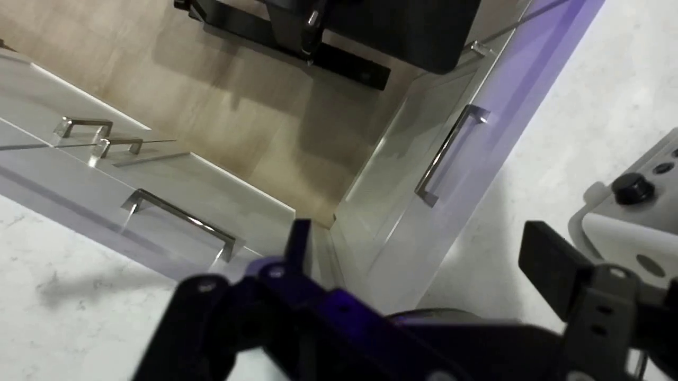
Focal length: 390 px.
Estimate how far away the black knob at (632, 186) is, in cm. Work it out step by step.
Physical size ≈ 2.7 cm
Edge pixels: (630, 173), (635, 204)
Apparent size = √((635 - 630)² + (204 - 173)²) = 31 px
Distance from the camera = focal length × physical size / apparent size = 390 × 2.7 / 31 = 34.0 cm
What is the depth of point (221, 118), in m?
1.25
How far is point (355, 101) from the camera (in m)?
1.27
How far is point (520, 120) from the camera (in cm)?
37.8
